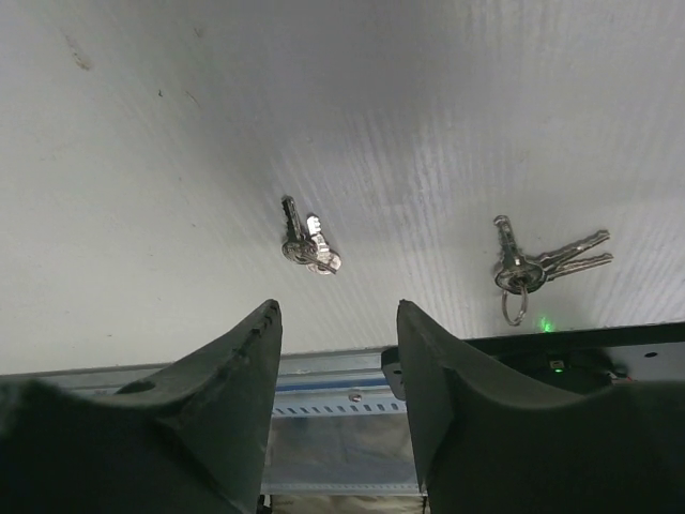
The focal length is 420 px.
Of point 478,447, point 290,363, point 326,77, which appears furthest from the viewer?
point 290,363

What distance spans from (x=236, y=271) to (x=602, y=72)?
154mm

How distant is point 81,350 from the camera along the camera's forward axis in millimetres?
269

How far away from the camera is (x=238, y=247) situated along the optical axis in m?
0.177

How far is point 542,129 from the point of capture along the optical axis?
125mm

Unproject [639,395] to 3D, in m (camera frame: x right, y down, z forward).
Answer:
(0.025, 0.011, 0.034)

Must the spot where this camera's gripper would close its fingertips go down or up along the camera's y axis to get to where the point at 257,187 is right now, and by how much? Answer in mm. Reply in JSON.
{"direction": "up", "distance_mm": 43}

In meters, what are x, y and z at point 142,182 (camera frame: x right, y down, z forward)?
(-0.073, -0.028, 0.150)

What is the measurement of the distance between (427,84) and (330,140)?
0.034 metres

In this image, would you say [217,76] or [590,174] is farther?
[590,174]

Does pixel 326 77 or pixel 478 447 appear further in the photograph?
pixel 326 77

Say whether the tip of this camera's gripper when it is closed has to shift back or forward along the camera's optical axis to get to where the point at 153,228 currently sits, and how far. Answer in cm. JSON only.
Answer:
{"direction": "forward", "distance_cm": 2.0}

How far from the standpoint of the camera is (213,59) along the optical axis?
0.113 metres

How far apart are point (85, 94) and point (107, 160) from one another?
0.081ft

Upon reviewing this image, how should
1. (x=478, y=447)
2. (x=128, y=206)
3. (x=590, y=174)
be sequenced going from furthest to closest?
1. (x=128, y=206)
2. (x=590, y=174)
3. (x=478, y=447)

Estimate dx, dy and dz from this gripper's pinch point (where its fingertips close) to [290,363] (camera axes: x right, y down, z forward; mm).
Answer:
(-34, 50, 124)

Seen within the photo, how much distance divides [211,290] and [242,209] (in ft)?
0.207

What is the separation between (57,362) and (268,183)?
24.4 cm

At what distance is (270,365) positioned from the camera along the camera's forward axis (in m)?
0.123

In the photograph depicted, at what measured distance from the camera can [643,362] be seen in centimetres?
25.0

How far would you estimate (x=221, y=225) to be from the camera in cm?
16.7

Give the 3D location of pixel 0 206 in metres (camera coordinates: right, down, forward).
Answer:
(-0.137, -0.021, 0.164)

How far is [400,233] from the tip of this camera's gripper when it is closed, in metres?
0.040

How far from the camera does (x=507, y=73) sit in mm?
112

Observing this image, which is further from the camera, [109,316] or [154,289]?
[109,316]

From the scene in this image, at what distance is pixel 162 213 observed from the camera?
6.40 inches

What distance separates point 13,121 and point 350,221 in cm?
11.6
